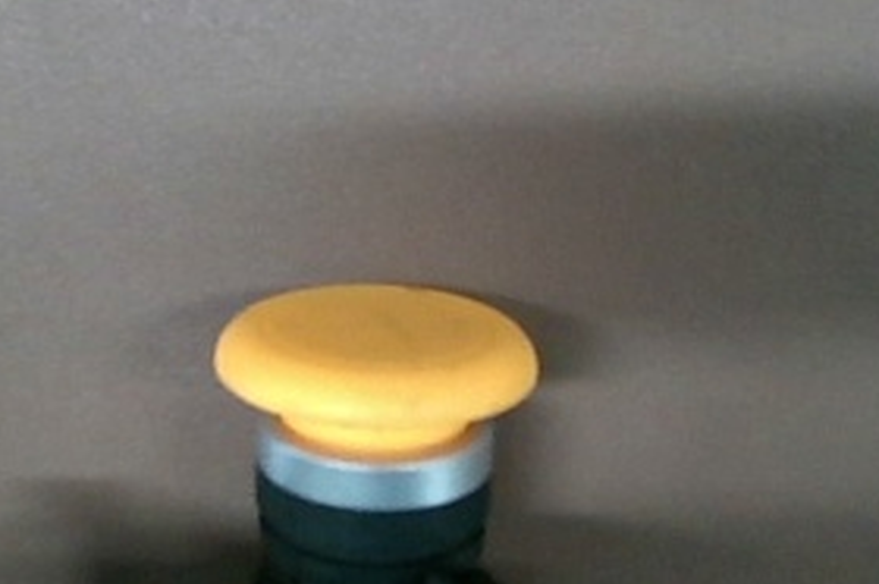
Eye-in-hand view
How long is the yellow button @ (372, 368)? (in millimetres) Return JSON. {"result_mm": 37}
The yellow button @ (372, 368) — depth? (in millimetres) Return JSON. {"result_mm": 137}
